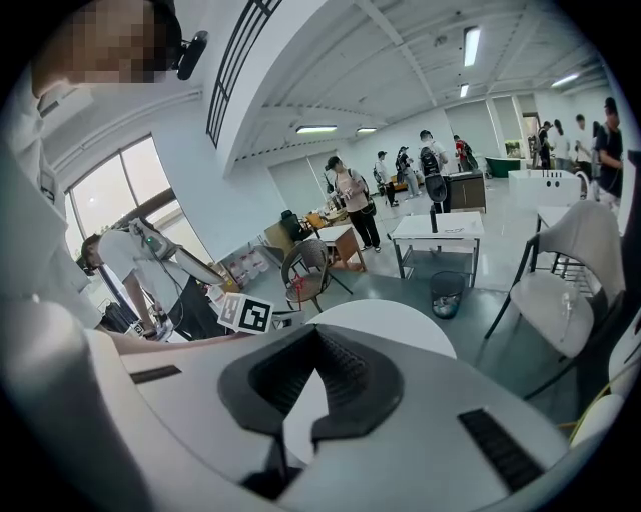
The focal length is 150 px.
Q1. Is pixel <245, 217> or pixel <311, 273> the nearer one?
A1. Pixel <311, 273>

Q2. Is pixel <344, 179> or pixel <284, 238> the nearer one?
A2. Pixel <344, 179>

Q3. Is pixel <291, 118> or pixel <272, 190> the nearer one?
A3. Pixel <291, 118>

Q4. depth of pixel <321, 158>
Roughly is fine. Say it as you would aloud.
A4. Seventeen feet

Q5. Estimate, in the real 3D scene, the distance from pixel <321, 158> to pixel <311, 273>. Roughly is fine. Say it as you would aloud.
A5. Eighteen feet

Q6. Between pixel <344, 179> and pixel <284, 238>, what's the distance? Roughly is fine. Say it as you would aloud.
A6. Eight feet

